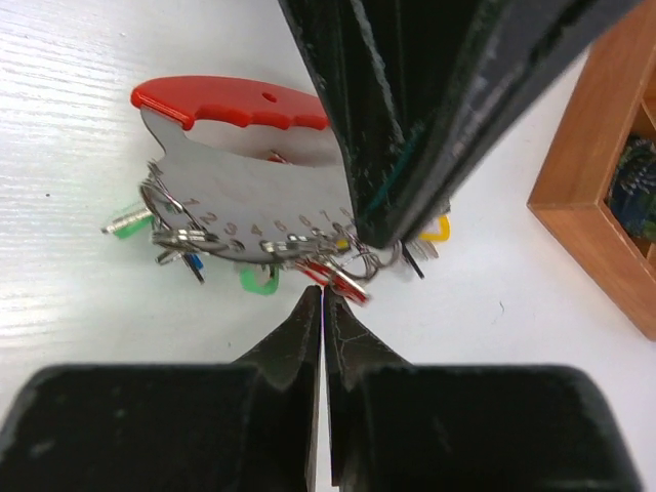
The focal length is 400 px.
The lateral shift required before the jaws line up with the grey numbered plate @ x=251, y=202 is 2.5 centimeters to the left.
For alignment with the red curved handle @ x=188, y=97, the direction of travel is left.
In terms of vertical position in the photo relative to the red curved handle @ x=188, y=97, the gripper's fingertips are further down.
